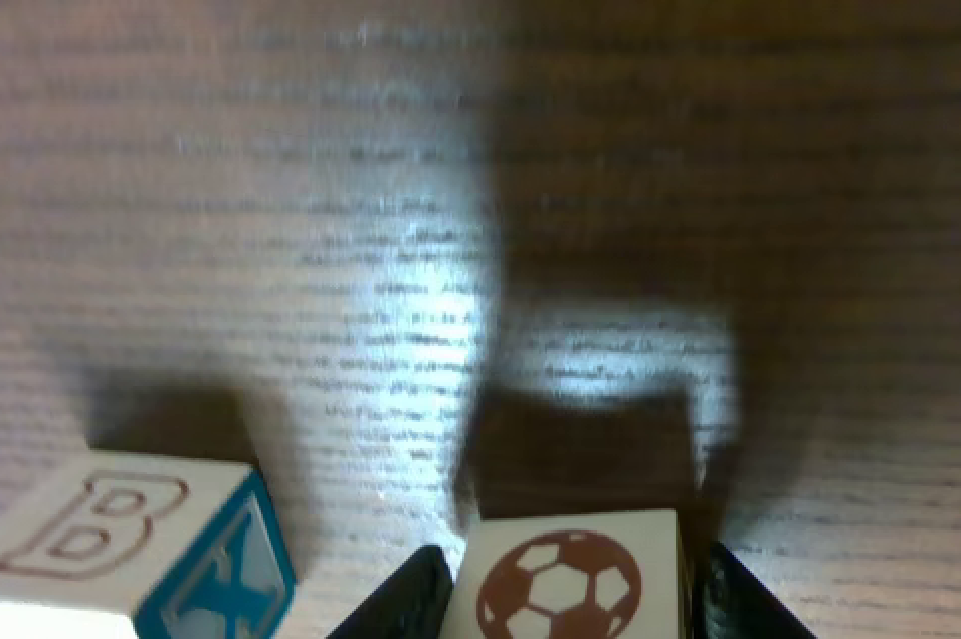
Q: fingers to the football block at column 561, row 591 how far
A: 0.5 in
